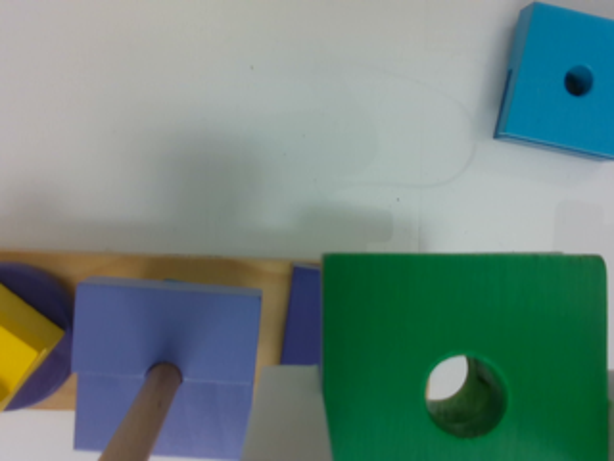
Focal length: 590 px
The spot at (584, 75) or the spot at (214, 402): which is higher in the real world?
spot at (214, 402)
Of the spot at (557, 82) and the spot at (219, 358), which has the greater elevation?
spot at (219, 358)
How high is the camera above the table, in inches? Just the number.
13.3
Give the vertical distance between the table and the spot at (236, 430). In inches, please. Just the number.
3.0
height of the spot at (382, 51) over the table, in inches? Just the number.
0.0
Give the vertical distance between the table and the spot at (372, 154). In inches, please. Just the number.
0.0
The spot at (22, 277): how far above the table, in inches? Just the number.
1.3
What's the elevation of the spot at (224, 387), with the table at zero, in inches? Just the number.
3.2
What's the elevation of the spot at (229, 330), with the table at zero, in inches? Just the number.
3.4
